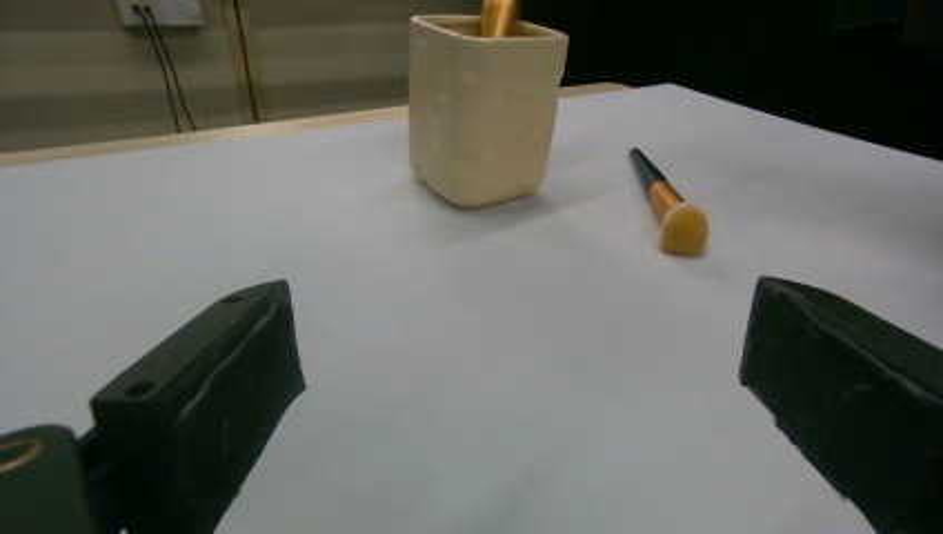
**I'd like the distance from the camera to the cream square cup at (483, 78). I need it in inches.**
10.7 inches.

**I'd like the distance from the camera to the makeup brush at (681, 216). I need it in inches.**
11.7 inches.

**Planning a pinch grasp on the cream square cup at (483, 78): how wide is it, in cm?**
9.5 centimetres.

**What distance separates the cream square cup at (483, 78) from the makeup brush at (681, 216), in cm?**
14.6 centimetres.

